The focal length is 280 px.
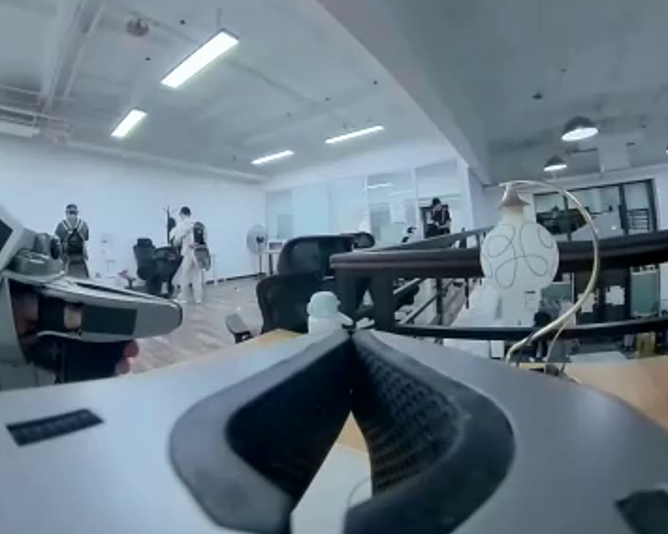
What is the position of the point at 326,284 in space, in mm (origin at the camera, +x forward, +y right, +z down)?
(1103, -29, 69)

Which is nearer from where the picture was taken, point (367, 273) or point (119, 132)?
point (367, 273)

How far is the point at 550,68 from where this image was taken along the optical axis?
2683 mm

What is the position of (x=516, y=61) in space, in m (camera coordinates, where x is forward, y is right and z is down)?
(2.666, 2.469, -2.639)

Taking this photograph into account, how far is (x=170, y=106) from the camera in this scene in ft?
13.025

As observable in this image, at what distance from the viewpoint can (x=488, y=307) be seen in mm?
3156

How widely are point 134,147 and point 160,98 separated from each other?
47.05 inches

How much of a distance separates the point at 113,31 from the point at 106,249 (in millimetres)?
3500

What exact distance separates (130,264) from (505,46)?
22.136ft

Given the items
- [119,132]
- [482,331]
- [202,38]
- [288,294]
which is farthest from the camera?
[119,132]

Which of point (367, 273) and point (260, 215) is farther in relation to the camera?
point (260, 215)

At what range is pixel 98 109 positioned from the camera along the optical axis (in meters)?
3.610

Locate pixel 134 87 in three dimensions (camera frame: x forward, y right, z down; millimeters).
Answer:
(3268, -3125, -2501)

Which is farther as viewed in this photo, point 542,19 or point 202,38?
point 202,38

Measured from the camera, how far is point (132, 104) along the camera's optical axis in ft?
12.072

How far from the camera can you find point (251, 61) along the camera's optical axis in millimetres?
3152

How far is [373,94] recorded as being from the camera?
13.865 ft

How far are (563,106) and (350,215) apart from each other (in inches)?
176.71

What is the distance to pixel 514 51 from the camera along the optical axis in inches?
98.26

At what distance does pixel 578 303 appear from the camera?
1.198 feet

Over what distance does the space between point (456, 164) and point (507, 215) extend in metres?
4.941

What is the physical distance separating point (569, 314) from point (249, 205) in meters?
6.244

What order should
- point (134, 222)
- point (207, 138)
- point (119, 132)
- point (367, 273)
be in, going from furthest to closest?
point (207, 138), point (134, 222), point (119, 132), point (367, 273)
